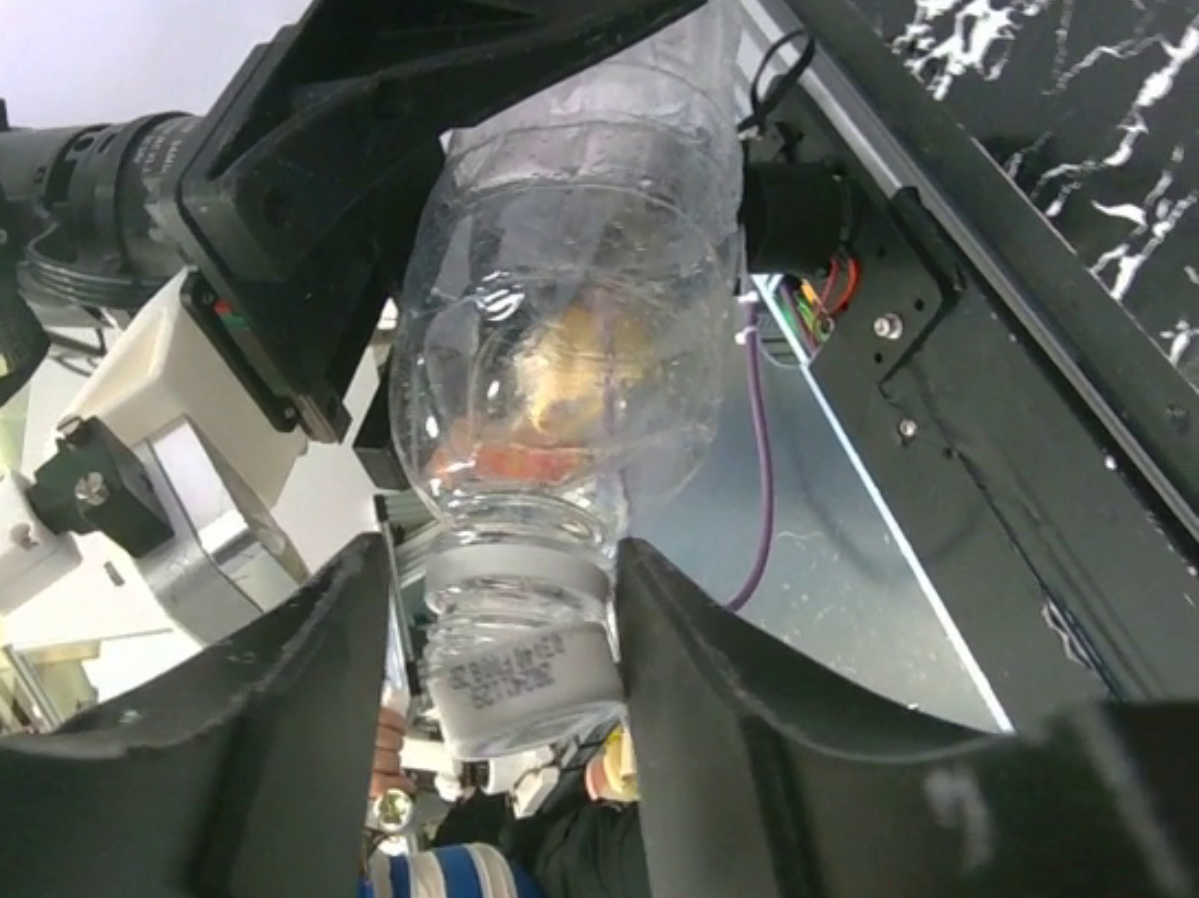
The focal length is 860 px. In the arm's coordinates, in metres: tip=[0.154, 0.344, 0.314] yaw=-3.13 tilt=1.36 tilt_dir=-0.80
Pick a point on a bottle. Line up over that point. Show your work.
Bottle: at (556, 383)
Spot straight below the gripper: (494, 538)
Offset right in the image ~ -0.001 m
Offset up in the image ~ 0.026 m
Image right, in the arm's axes = (cos(yaw), sin(yaw)) = (cos(-3.13), sin(-3.13)) = (-1.000, -0.012)
Image up, in the arm's axes = (-sin(yaw), cos(yaw)) = (0.012, -1.000)
Move = offset right * image right + offset up * image up = -0.001 * (-1.000, -0.012) + 0.026 * (0.012, -1.000) = (0.001, -0.026) m
Target = tip + move = (0.154, 0.344) + (0.001, -0.026) = (0.155, 0.318) m
Distance to move = sqrt(0.001**2 + (-0.026)**2) = 0.026 m
Lined up to begin with (within 0.02 m)? 0.026 >= 0.02, so no
